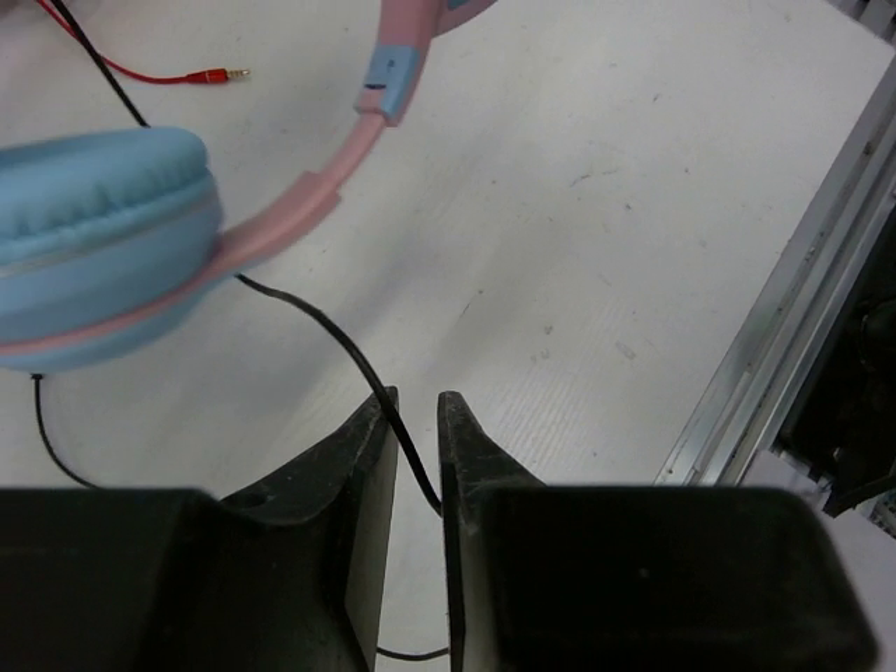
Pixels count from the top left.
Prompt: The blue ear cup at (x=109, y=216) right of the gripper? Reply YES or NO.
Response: NO

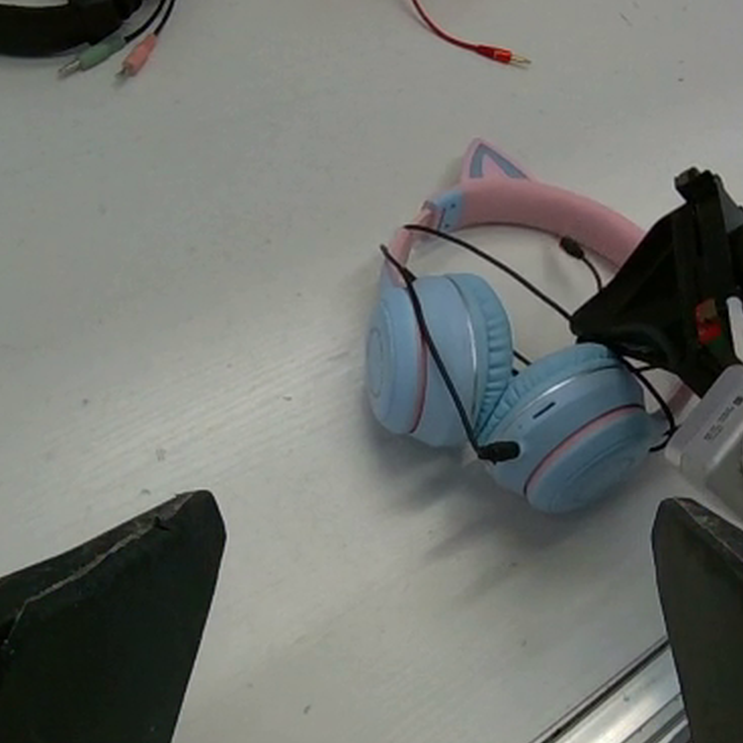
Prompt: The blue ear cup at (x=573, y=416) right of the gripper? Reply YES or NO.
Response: YES

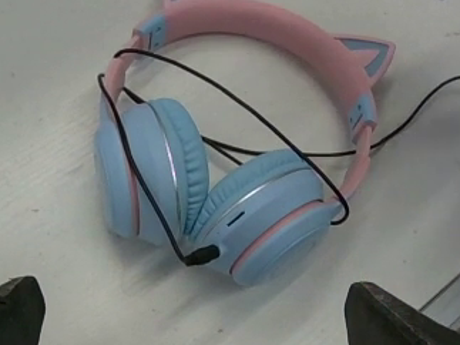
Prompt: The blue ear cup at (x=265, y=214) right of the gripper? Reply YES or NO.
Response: YES

